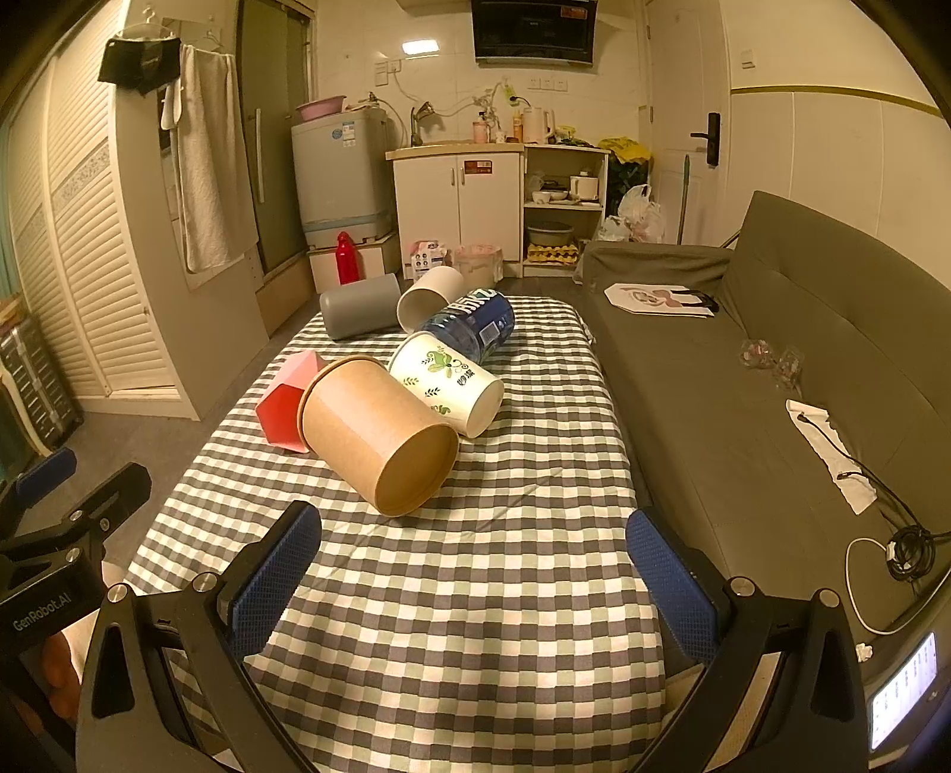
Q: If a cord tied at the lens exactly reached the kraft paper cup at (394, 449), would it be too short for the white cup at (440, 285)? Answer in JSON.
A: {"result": "yes"}
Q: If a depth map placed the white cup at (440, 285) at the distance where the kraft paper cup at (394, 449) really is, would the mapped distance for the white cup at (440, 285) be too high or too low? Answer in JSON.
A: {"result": "too low"}
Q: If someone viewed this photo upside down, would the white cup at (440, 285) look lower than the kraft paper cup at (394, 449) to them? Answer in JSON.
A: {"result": "yes"}
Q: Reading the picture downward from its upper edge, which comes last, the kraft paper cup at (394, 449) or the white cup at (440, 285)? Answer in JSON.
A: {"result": "the kraft paper cup"}
